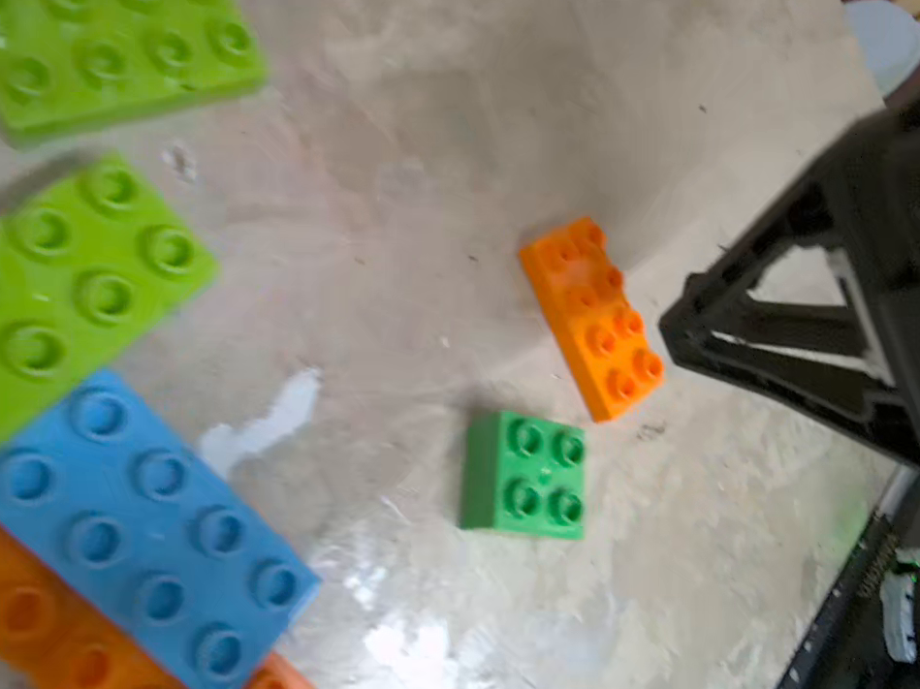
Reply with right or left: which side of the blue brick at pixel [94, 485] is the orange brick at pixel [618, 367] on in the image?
right
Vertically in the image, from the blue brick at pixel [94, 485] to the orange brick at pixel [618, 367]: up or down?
up
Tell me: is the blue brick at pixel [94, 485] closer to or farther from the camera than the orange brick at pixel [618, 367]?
closer
